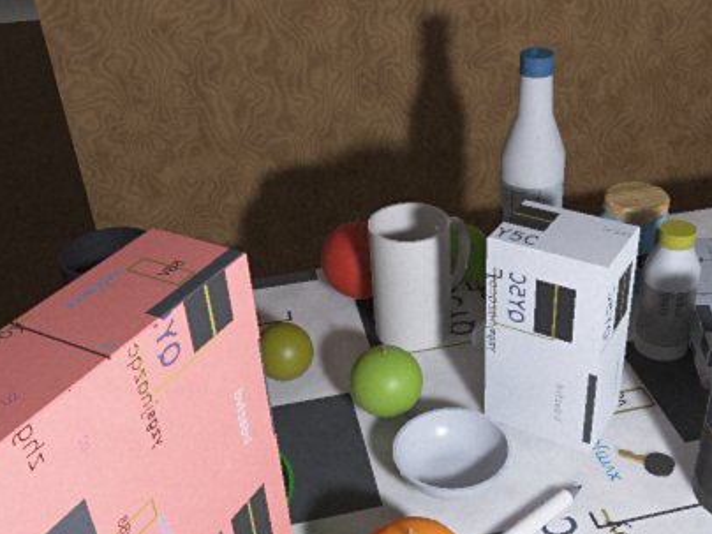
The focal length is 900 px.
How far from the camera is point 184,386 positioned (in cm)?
39.1

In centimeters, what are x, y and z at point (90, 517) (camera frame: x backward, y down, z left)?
(-35.8, 9.8, 10.3)

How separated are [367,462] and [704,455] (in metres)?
0.252

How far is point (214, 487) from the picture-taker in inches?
16.84

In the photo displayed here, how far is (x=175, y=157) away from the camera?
1210mm

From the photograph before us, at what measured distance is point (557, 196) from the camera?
0.835m

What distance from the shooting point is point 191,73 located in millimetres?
1156

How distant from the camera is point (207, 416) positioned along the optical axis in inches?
16.16

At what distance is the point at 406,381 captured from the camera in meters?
0.714

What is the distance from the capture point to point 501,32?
119.9cm

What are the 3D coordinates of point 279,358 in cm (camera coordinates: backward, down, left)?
(-76.2, 7.7, 6.4)

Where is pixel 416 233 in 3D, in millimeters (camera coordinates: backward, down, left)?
(-829, -31, -56)

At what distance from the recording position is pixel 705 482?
0.622m
